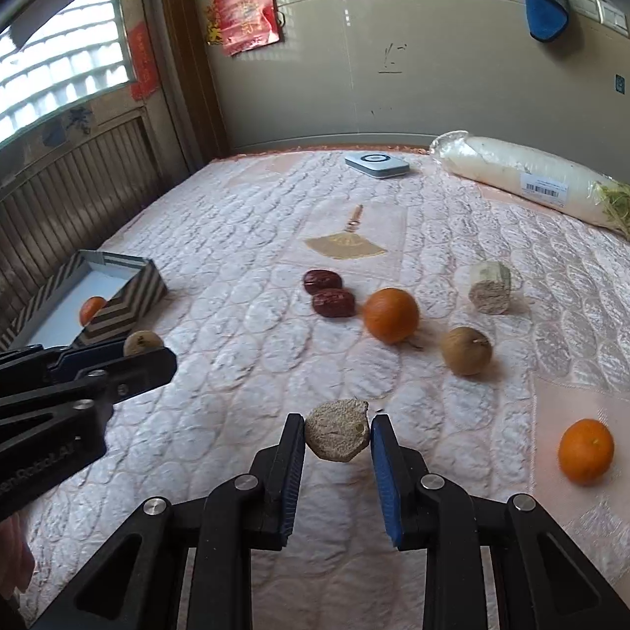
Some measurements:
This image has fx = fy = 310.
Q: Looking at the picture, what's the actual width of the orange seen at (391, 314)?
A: 3.1 centimetres.
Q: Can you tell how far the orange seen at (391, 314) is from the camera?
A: 16.3 centimetres.
